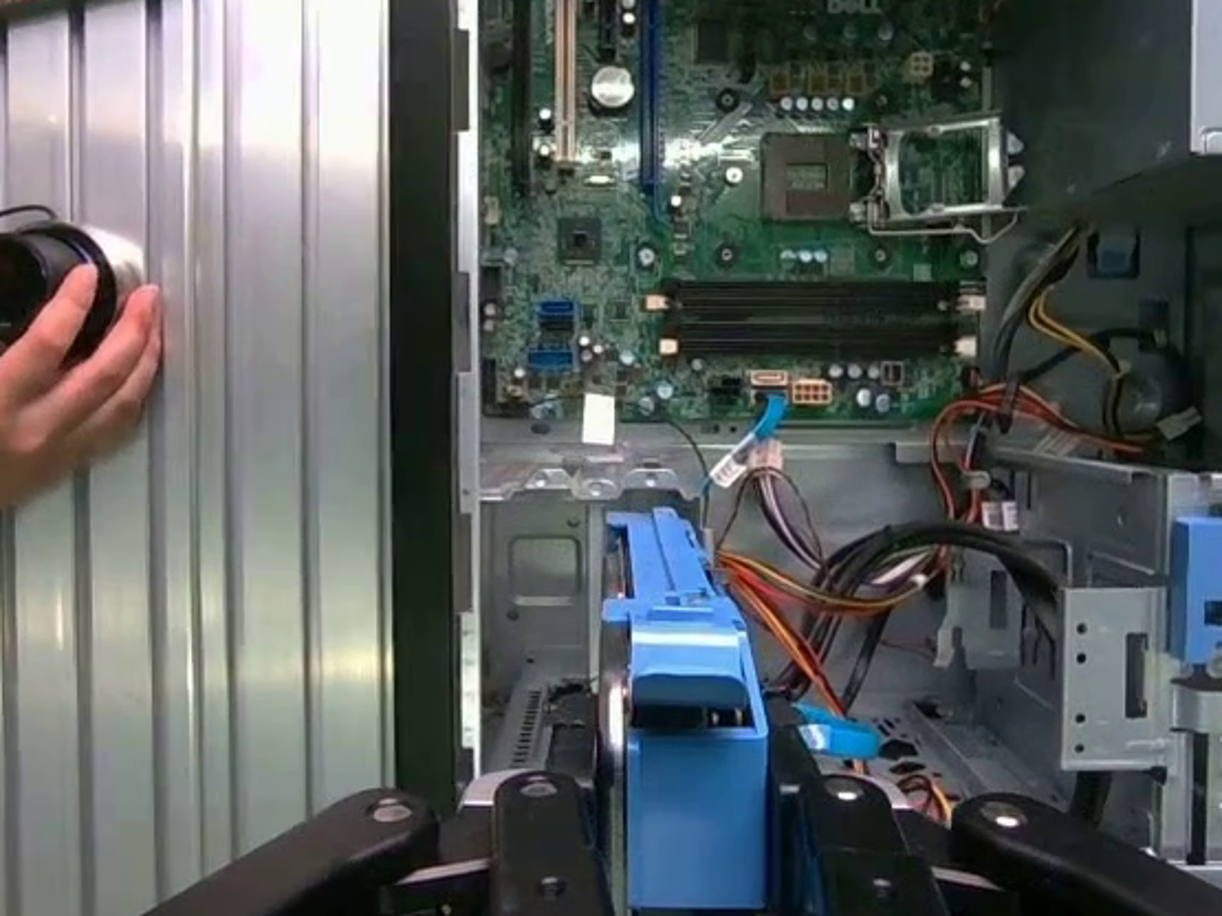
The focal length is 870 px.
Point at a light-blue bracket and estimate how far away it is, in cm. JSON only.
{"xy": [694, 745], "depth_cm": 13.0}
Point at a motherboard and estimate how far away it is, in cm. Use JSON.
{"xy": [685, 265], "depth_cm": 42.2}
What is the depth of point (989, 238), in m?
0.41
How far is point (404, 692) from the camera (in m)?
0.27
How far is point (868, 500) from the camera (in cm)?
43.7
